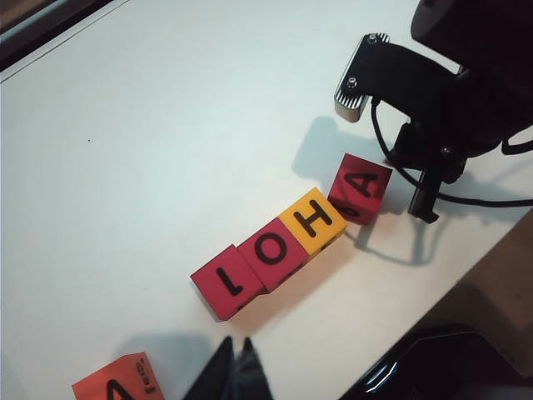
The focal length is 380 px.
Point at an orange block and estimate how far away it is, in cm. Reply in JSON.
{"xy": [128, 378], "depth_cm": 33.6}
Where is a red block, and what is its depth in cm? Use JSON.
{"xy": [361, 181], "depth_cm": 38.2}
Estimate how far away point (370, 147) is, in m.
0.454
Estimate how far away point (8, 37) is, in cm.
53.6
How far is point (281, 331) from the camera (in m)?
0.393
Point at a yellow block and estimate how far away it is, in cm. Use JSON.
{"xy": [311, 218], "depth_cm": 37.7}
